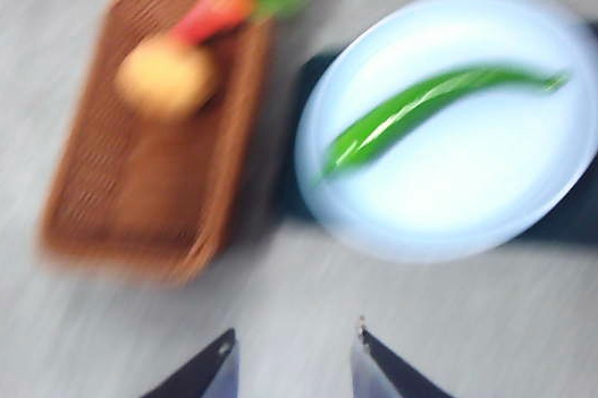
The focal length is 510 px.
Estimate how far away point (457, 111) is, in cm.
35.9
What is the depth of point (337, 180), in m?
0.381
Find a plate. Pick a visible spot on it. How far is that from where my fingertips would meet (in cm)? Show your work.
Where the fingertips would meet: at (300, 366), depth ≈ 12.3 cm
Plate: at (457, 200), depth ≈ 34.3 cm
Forward = object depth - fingertip depth = 34.3 - 12.3 = 22.0 cm
Right of the fingertips ≈ 10.7 cm
Down from the fingertips ≈ -5.9 cm
Total distance = sqrt(forward^2 + right^2 + down^2) = sqrt(22.0^2 + 10.7^2 + (-5.9)^2) = 25.2 cm
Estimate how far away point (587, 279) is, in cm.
30.3
